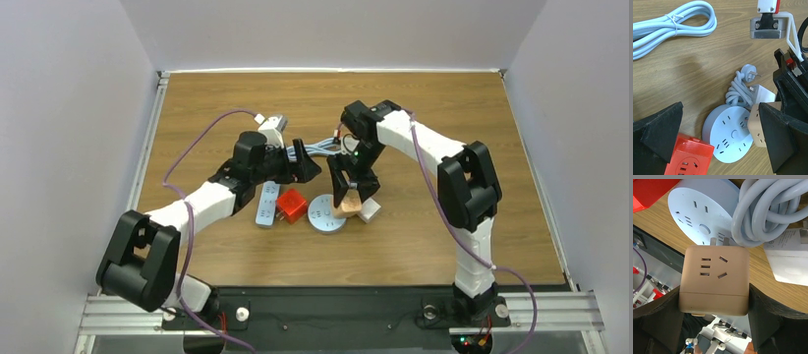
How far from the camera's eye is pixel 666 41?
0.233 meters

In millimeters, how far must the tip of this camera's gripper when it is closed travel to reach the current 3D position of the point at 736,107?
107

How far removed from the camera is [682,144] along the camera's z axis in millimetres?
174

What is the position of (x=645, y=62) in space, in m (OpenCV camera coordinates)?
(-0.111, -0.037, 0.215)

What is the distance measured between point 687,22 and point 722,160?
9.70 inches

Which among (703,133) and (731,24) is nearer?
(703,133)

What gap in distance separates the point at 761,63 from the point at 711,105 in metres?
0.172

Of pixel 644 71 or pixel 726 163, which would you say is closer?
pixel 644 71

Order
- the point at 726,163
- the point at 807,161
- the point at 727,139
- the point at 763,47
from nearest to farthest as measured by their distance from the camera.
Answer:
1. the point at 807,161
2. the point at 727,139
3. the point at 726,163
4. the point at 763,47

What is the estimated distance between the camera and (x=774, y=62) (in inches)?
15.05

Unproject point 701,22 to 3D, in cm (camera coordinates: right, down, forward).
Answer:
(-3.5, -12.3, 27.1)

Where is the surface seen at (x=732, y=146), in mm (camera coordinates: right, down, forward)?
(22, 103, 247)

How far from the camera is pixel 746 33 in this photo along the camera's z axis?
333 millimetres

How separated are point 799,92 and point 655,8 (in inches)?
9.49

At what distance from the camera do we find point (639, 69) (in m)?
0.209

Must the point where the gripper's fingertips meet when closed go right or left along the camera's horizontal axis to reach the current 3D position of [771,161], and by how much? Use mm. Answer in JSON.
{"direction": "right", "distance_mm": 40}

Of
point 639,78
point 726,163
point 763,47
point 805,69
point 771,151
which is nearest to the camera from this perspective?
point 771,151

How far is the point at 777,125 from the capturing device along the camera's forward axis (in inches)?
3.78

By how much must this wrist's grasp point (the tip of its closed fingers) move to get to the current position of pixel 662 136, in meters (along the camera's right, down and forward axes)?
(-0.043, 0.018, -0.043)

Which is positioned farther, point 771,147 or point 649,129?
point 771,147

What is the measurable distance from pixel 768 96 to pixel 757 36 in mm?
179

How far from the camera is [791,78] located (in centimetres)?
13.3

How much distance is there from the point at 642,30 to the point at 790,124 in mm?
206

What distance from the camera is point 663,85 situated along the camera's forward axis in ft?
0.737

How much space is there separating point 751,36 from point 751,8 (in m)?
0.233

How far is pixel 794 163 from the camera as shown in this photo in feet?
0.239

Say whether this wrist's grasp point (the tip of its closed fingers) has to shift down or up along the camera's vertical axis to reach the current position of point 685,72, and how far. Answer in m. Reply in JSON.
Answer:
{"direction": "up", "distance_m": 0.044}
